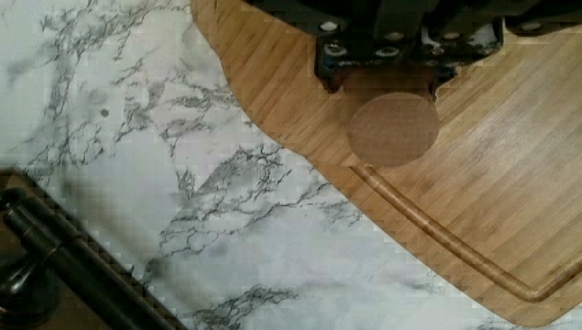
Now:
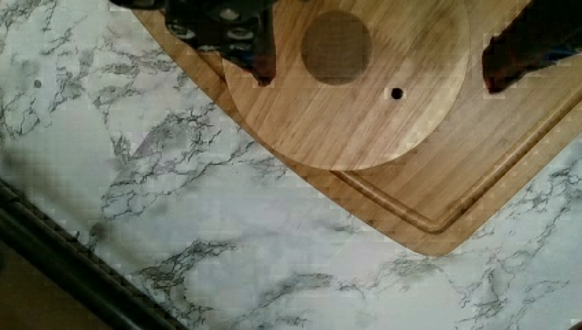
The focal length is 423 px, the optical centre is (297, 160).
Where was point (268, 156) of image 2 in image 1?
[341, 199]
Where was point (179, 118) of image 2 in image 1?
[248, 155]
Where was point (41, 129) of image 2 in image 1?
[104, 159]
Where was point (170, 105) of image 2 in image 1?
[240, 141]
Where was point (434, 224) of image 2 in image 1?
[532, 291]
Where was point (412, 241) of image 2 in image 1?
[505, 308]
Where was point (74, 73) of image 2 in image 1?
[143, 104]
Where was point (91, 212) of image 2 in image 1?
[147, 246]
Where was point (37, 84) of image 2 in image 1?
[104, 113]
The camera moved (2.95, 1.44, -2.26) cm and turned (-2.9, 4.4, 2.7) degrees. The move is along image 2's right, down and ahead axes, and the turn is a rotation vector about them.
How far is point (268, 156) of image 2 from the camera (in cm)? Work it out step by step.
Same point in image 1: (341, 199)
Lens distortion: small
With the camera's turn undone = (341, 199) rotated by (2.9, -4.4, -2.7) degrees = (310, 176)
Shift in x = 310 - 268 = 42 px
Pixels from centre = 310 - 297 = 13 px
Depth = (focal length * move right - pixels from centre * move ahead) / shift = (423 * 2.95 - 13 * (-2.26)) / 42 = (1247.85 - (-29.38)) / 42 = 1277.23 / 42 = 30.4 cm
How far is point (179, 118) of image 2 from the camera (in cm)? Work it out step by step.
Same point in image 1: (248, 155)
Lens distortion: small
With the camera's turn undone = (248, 155) rotated by (2.9, -4.4, -2.7) degrees = (214, 136)
Shift in x = 214 - 179 = 35 px
Pixels from centre = 214 - 297 = -83 px
Depth = (focal length * move right - pixels from centre * move ahead) / shift = (423 * 2.95 - (-83) * (-2.26)) / 35 = (1247.85 - 187.58) / 35 = 1060.27 / 35 = 30.3 cm
